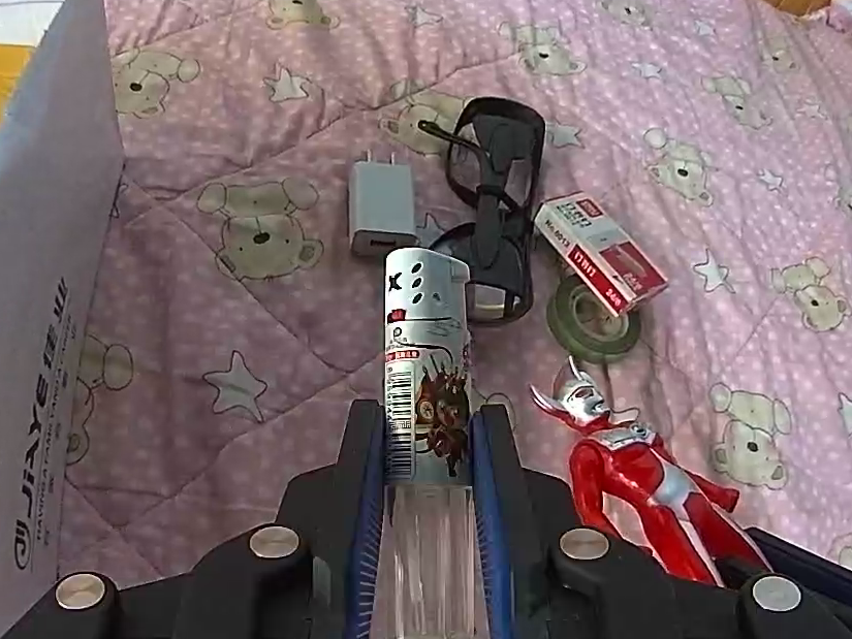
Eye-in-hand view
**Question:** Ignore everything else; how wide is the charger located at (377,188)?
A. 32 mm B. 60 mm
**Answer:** A

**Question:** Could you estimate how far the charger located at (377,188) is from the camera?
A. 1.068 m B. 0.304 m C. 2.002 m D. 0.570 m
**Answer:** B

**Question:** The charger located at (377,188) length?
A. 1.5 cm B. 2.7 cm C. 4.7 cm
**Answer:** C

